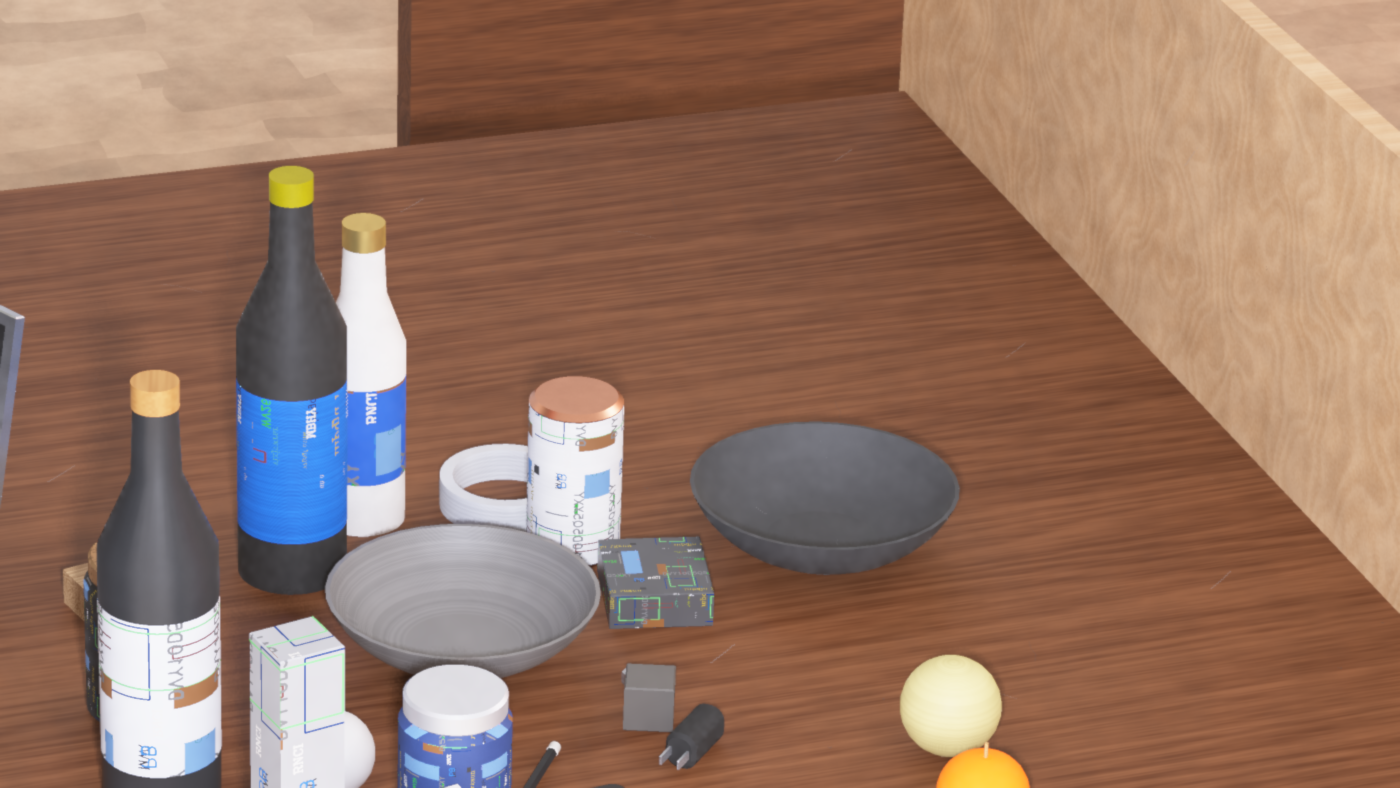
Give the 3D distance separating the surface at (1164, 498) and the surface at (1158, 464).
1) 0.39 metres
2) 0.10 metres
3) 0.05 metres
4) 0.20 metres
3
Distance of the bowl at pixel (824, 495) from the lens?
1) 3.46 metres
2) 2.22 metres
1
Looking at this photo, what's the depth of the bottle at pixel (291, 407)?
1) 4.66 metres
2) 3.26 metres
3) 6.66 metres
2
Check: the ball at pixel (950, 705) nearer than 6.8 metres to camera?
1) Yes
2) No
1
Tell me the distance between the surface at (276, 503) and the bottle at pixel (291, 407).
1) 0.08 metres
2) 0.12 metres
1
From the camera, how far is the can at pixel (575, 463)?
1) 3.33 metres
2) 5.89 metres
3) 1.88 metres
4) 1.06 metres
1
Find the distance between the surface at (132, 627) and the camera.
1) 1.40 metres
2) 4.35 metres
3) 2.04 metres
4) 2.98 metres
4
